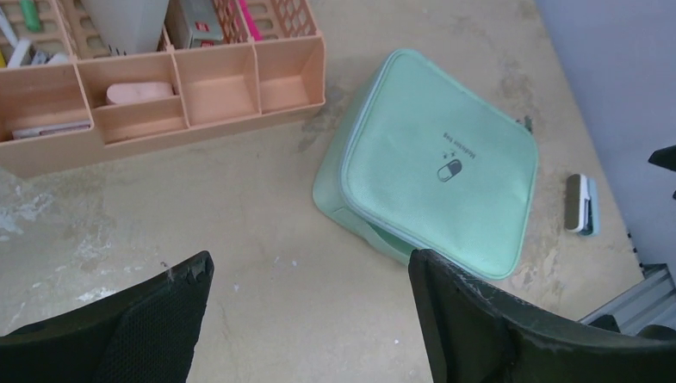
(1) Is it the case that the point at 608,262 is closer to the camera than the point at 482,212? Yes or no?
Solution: No
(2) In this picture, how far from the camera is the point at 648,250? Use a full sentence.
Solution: The point at 648,250 is at a depth of 27.9 inches.
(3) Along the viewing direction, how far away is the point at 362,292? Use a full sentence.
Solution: From the viewpoint of this photo, the point at 362,292 is 18.2 inches away.
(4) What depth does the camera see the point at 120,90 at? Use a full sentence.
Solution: The point at 120,90 sits 14.3 inches from the camera.
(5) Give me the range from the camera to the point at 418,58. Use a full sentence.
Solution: The point at 418,58 sits 18.1 inches from the camera.
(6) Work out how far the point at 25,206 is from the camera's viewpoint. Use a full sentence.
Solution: The estimated depth of the point at 25,206 from the camera is 13.8 inches.
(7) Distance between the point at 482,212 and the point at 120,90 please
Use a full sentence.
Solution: The point at 120,90 lies at a distance from the point at 482,212 of about 16.4 inches.
